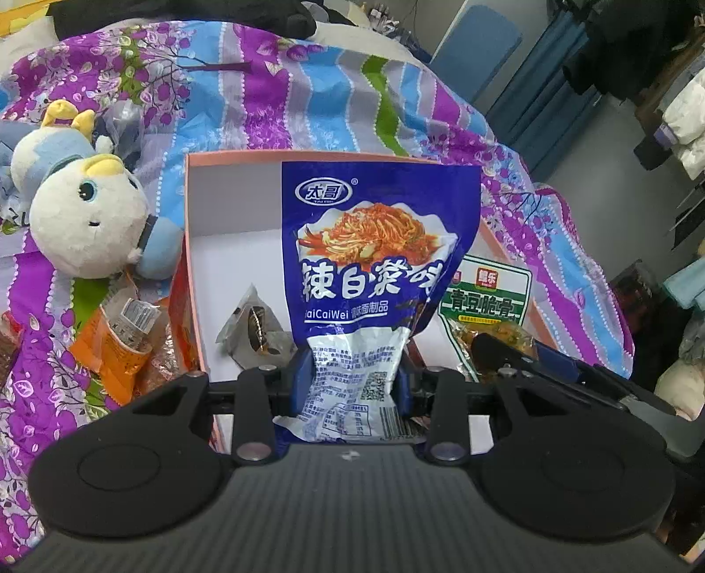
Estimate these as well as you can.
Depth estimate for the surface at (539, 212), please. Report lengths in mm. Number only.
622
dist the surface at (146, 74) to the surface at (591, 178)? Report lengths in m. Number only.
2.295
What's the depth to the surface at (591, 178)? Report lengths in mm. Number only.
1650
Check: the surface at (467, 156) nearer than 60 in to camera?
yes
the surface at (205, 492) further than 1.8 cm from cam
yes
